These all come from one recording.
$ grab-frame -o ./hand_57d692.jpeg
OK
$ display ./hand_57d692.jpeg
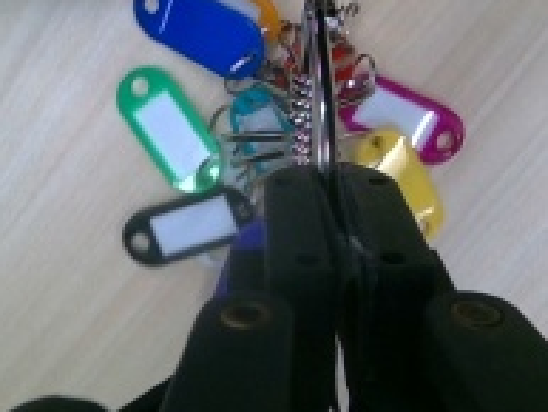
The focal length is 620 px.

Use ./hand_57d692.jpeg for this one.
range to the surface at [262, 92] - 8.1 inches
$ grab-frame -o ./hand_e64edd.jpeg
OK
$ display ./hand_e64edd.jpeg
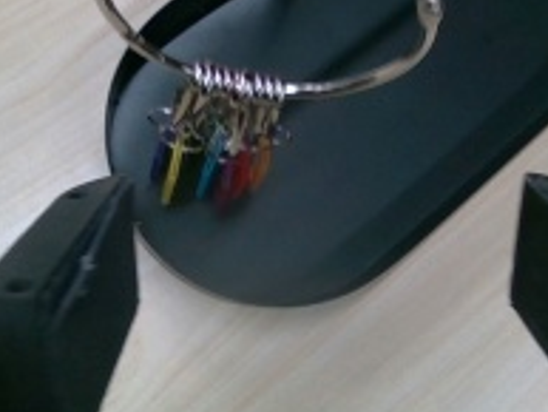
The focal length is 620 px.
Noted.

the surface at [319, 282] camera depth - 11.4 inches
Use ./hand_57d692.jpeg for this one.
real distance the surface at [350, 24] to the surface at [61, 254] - 5.2 inches
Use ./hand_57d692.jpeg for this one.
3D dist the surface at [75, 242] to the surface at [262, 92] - 3.4 inches
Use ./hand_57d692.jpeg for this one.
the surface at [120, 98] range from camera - 8.2 inches
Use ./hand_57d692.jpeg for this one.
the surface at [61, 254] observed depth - 8.7 inches
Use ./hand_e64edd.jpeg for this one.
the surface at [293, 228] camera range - 11.5 inches
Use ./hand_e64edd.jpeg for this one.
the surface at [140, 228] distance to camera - 10.9 inches
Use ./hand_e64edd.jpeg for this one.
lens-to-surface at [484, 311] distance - 11.9 inches
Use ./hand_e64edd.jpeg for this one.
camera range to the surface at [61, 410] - 2.8 inches
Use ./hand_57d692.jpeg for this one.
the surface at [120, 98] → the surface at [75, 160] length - 1.1 inches
